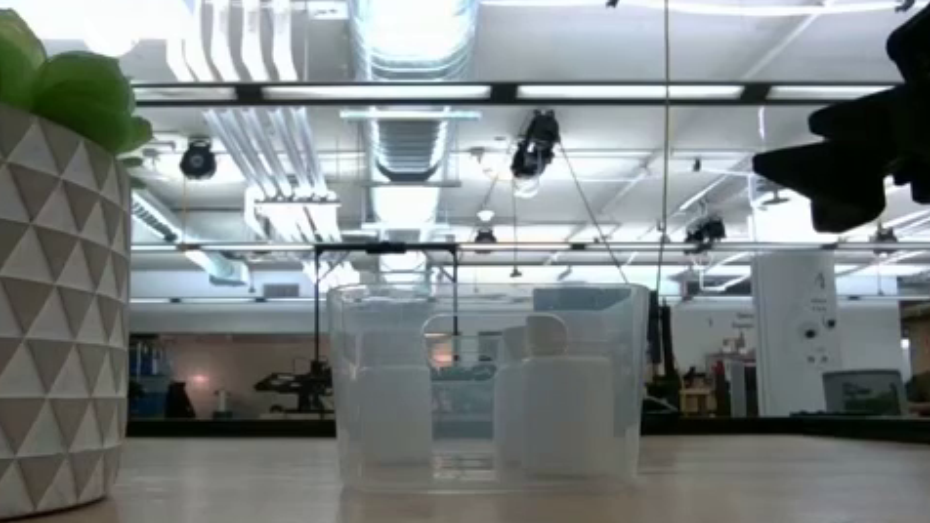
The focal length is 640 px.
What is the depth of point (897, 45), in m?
0.39
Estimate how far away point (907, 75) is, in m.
0.39
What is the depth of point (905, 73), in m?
0.39
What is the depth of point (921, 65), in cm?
38.1
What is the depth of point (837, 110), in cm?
33.4
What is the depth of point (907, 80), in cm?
39.2
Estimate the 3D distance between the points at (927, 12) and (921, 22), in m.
0.007
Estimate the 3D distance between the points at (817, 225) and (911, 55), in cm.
11.2
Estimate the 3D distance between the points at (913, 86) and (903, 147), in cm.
3.1
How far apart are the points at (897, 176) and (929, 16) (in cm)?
8.9
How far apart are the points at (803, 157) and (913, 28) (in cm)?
9.1
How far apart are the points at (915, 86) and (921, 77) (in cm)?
8.5
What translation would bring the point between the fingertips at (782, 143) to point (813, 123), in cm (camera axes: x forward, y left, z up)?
-2.9, 0.1, 0.1
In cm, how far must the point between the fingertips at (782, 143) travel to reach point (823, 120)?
3.1
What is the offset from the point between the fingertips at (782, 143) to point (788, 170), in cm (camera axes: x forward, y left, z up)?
2.6, -1.9, -0.9
